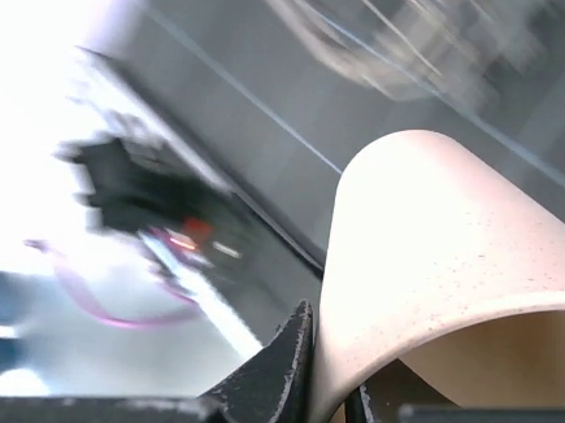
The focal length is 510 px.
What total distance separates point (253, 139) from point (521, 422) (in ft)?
1.784

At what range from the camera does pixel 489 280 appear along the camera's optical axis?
0.084 metres

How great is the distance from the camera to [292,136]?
53.2 centimetres

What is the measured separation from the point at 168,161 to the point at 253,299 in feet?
0.681

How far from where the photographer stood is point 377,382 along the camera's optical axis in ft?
0.281

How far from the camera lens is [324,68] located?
1.681 ft

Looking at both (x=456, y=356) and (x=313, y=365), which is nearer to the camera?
(x=313, y=365)

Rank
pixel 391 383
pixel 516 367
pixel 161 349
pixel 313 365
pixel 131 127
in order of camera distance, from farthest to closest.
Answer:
pixel 131 127 → pixel 161 349 → pixel 516 367 → pixel 313 365 → pixel 391 383

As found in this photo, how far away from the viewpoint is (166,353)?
630mm

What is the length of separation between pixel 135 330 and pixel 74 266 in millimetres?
159

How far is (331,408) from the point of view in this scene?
0.087 metres

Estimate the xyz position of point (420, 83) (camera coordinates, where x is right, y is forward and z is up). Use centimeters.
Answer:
(12.2, 44.7, 11.3)

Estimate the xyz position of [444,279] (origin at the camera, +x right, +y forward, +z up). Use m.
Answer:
(0.030, 0.090, -0.012)

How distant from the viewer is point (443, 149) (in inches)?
6.85

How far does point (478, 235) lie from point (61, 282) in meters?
0.776

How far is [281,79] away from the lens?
1.790ft

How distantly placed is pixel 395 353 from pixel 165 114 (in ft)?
2.019

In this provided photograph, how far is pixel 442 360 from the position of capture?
15.5 centimetres

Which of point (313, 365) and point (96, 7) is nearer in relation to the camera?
point (313, 365)

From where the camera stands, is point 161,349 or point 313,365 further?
point 161,349

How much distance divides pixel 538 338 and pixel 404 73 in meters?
0.354

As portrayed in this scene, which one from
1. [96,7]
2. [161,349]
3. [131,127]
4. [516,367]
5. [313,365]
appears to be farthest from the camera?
[96,7]

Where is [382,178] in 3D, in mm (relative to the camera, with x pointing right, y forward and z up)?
(33, 165, 11)
